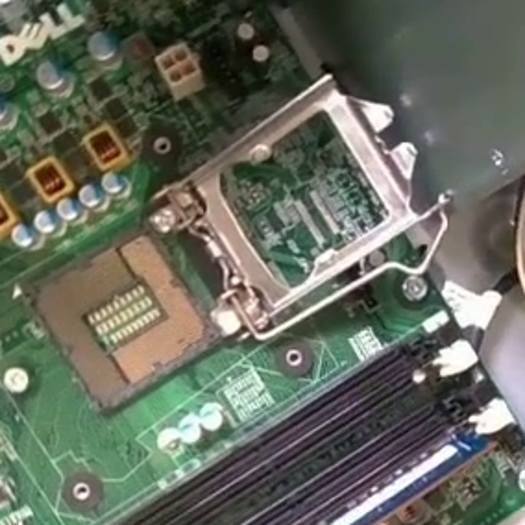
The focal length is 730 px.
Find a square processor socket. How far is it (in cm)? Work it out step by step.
Location: (121, 313)
Edges: (85, 259), (162, 377)
Size in pixels = √((162 − 85)² + (377 − 259)²) = 141 px
Actual size ≈ 4.1 cm
Distance from the camera = focal length × actual size ÷ size in pixels = 730 × 4.1 ÷ 141 = 21.2 cm
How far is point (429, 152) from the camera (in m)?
0.19
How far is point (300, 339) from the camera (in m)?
0.23
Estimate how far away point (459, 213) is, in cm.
24.1
